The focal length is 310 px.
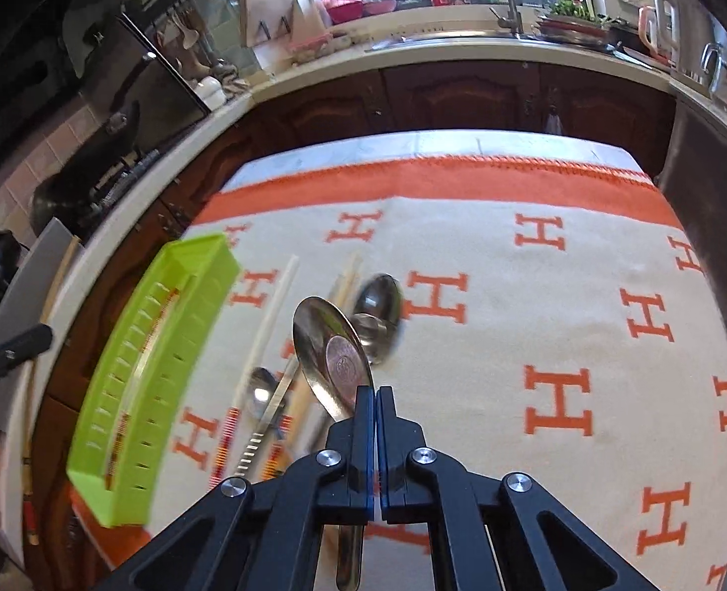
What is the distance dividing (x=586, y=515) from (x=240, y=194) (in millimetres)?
539

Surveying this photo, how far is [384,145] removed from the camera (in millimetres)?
405

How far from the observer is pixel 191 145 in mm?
512

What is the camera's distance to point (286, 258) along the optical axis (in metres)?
0.30

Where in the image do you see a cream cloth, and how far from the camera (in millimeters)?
[532, 299], 196 millimeters

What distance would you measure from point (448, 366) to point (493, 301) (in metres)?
0.06

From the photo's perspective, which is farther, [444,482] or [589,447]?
[589,447]

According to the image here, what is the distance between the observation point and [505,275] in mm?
215

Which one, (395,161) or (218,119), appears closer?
(395,161)

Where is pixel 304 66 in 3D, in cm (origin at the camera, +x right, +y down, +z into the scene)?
(-18.2, -69.4, 71.9)

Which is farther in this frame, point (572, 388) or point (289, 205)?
point (289, 205)

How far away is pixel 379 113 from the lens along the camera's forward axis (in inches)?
25.72

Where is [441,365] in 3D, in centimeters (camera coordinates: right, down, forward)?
(5.0, 4.5, 18.7)

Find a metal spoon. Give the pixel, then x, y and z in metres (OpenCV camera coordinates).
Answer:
(330, 351), at (-0.016, 0.027, 0.147)

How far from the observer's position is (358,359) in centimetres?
14.1

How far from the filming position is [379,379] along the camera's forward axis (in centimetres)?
19.3

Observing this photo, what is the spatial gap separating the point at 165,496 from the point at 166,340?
0.14 m

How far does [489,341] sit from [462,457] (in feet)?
0.26

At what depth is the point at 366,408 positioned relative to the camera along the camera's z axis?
10.3 cm
